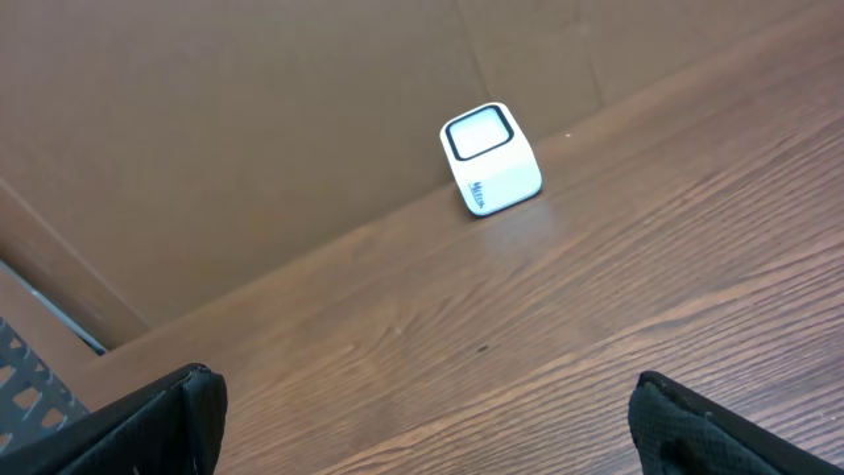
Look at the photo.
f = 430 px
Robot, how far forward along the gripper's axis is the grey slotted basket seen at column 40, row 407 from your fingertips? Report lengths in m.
About 0.123 m.
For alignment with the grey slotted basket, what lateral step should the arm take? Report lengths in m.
0.242 m left.
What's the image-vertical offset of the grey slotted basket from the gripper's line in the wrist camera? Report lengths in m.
0.141 m down.
